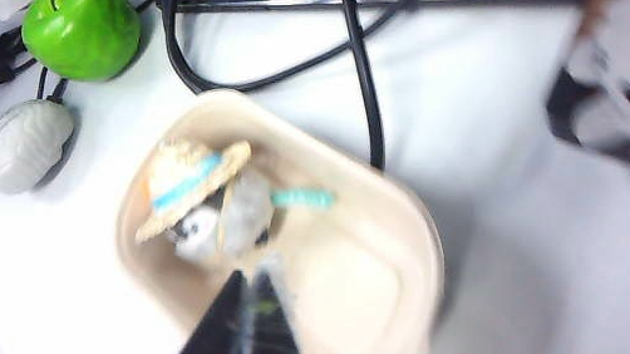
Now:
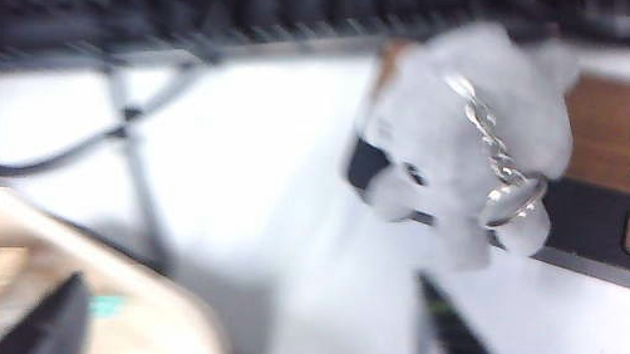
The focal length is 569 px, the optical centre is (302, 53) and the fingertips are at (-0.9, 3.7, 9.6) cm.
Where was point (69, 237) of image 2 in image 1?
[298, 133]
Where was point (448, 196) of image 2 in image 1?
out of view
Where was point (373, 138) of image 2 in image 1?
[582, 70]
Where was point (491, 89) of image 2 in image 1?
out of view
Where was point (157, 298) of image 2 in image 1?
[375, 184]
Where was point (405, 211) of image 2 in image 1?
[613, 136]
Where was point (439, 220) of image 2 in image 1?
out of view
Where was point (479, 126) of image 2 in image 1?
out of view
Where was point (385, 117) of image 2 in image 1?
[603, 46]
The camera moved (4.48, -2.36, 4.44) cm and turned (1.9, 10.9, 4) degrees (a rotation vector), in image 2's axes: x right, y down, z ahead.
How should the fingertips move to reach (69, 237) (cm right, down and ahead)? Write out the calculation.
In image 1: (298, 133)
Lens distortion: small
Corrected for the turn = (298, 133) rotated by (-1.9, -10.9, -4) degrees = (195, 158)
Parallax in x = 195 - 69 = 126 px
Pixels from centre = 195 - 302 = -107 px
Depth = (focal length × move right - pixels from centre × move ahead) / parallax = (569 × 4.48 - (-107) × 4.44) / 126 = (2549.12 - (-475.08)) / 126 = 3024.2 / 126 = 24.0 cm
Right of the camera = (x - centre x) × depth / focal length = (69 - 302) × 24.0 / 569 = -9.8 cm
Down from the camera = (y - centre y) × depth / focal length = (237 - 53) × 24.0 / 569 = 7.8 cm
From the fingertips = (right, down, depth) - fingertips = (-9.8, 7.8, 24.0) - (-0.9, 3.7, 9.6) = (-8.9, 4.1, 14.4) cm
If I closed now, would that point be between the fingertips? no
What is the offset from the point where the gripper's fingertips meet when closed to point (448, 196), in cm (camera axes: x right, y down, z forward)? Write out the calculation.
In image 1: out of view, so can't triangulate
Depth by eye ≈ 18.2 cm
Right of the camera = (x - centre x) × depth / focal length = (448 - 302) × 18.2 / 569 = 4.7 cm
Down from the camera = (y - centre y) × depth / focal length = (196 - 53) × 18.2 / 569 = 4.6 cm
From the fingertips = (right, down, depth) - fingertips = (4.7, 4.6, 18.2) - (-0.9, 3.7, 9.6) = (5.6, 0.9, 8.6) cm
If I closed now, would that point be between the fingertips? no
